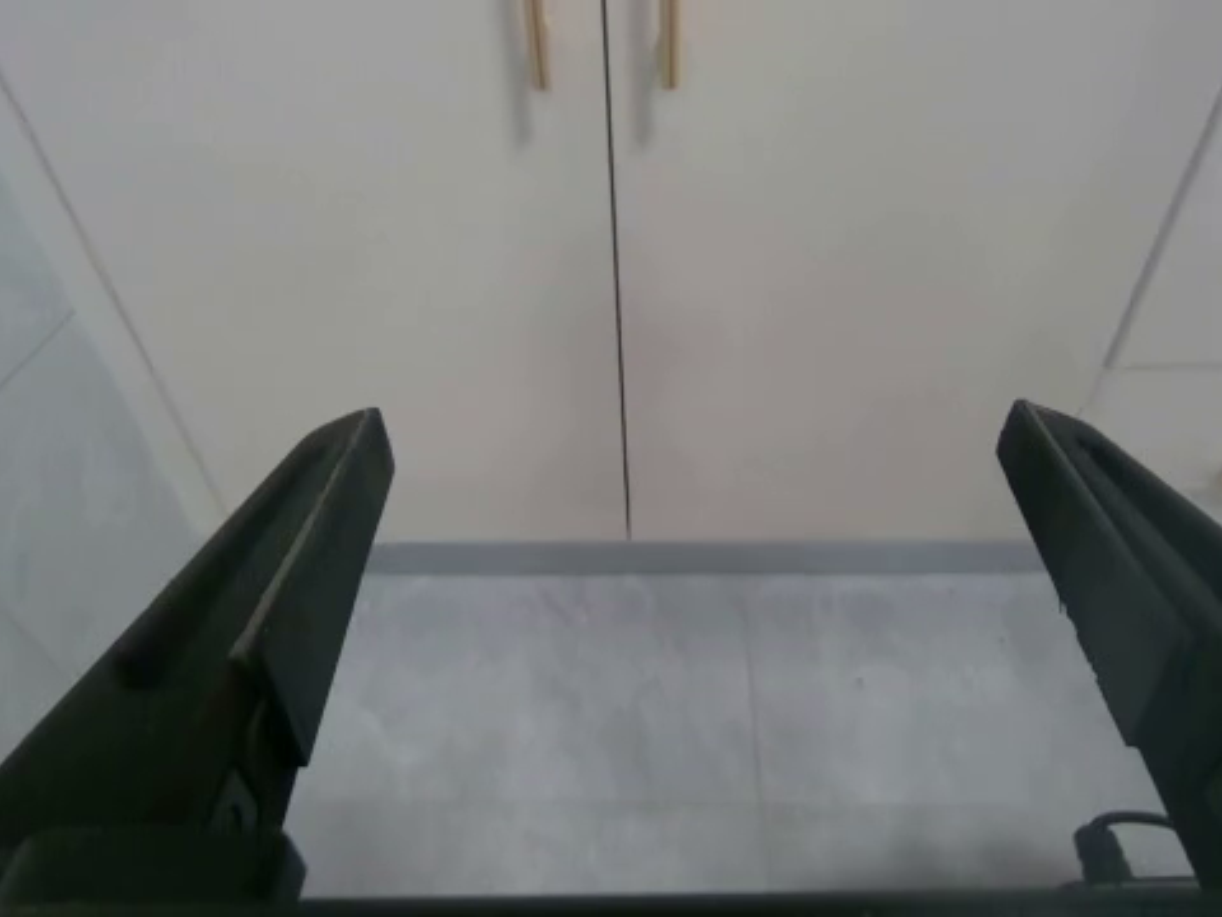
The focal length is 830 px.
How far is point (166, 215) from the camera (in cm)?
61.0
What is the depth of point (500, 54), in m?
0.527
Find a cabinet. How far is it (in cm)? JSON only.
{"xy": [897, 230], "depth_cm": 61.0}
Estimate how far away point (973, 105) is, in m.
0.545
